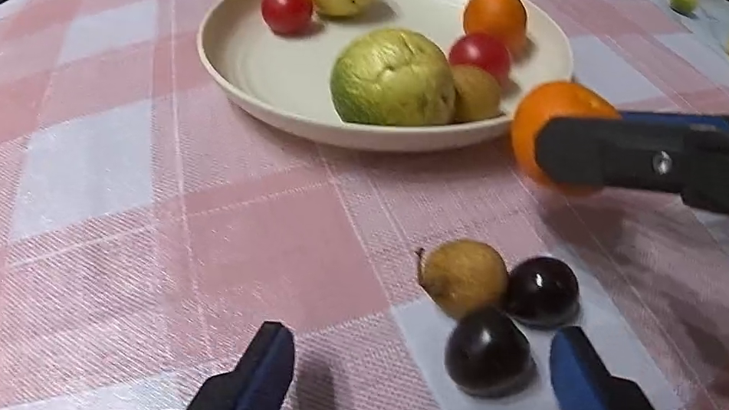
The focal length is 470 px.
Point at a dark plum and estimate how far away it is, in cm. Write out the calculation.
Location: (488, 352)
Edge pixels: (456, 385), (520, 330)
Size in the image = √((520 - 456)² + (385 - 330)²) = 84 px
True size ≈ 2.3 cm
Distance from the camera = focal length × true size / size in the image = 470 × 2.3 / 84 = 12.9 cm
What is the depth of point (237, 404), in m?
0.08
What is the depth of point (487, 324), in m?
0.12
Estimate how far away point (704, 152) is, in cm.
9.1
